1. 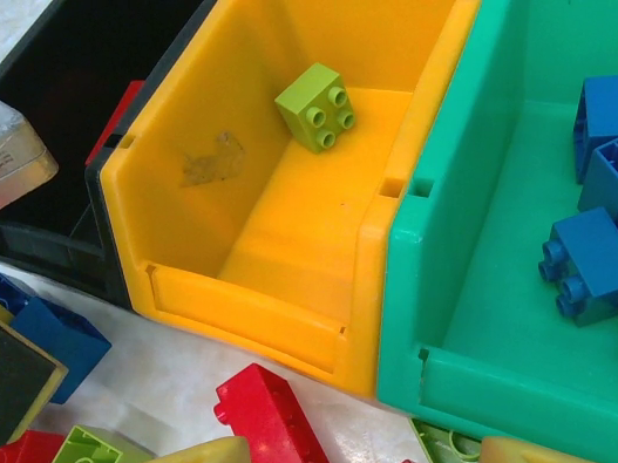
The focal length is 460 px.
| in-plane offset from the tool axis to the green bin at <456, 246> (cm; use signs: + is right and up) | (3, 1) |
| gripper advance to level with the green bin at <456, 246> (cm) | 9 |
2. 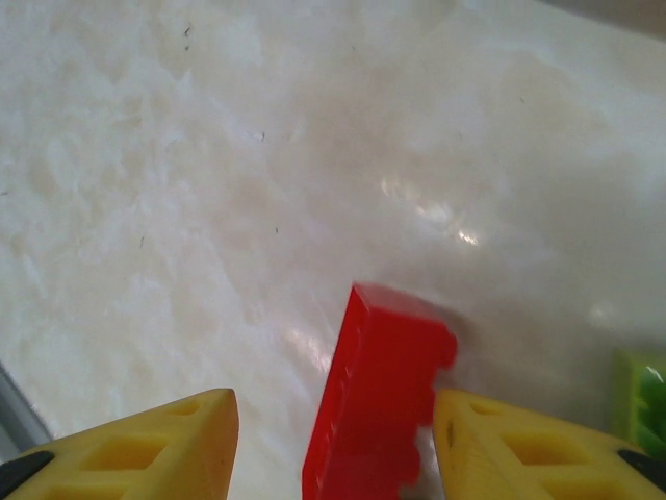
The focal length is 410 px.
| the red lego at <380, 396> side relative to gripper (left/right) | right |
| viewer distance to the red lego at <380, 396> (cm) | 10 |
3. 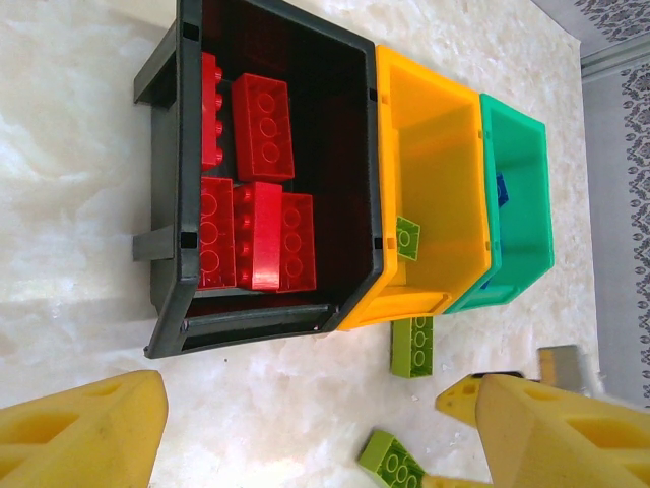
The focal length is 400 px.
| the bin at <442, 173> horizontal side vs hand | right |
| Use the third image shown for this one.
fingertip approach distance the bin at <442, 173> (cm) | 26 |
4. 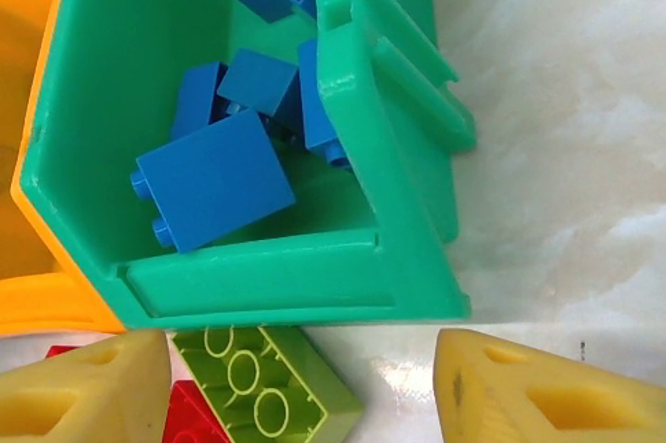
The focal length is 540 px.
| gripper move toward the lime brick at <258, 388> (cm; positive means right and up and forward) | (-1, -6, 5) |
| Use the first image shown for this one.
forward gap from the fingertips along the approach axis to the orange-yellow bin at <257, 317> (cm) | 9 |
